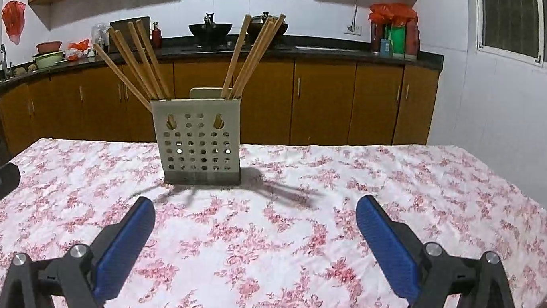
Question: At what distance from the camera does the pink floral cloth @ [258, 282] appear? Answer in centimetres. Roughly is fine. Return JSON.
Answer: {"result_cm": 22}

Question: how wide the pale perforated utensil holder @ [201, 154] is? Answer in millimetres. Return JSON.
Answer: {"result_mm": 129}

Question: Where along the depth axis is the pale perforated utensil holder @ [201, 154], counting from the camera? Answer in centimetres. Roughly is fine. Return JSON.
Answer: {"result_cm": 37}

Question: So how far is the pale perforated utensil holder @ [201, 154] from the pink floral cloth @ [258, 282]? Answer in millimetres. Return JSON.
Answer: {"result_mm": 213}

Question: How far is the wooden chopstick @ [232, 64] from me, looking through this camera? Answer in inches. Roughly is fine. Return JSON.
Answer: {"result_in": 12}

